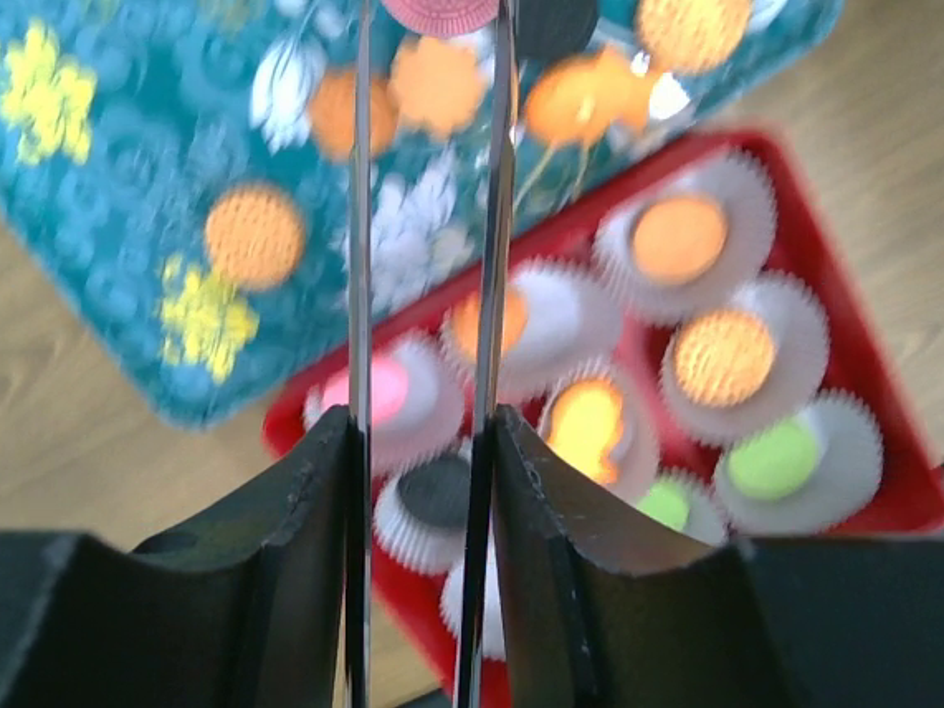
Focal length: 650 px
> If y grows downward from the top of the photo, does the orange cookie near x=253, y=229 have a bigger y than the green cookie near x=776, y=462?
no
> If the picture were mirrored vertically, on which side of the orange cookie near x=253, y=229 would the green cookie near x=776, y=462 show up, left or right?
right
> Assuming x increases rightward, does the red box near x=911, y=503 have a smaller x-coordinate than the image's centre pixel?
no
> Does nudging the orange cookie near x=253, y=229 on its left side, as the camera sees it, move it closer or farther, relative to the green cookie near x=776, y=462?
closer
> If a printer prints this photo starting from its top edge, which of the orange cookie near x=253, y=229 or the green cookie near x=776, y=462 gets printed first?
the orange cookie
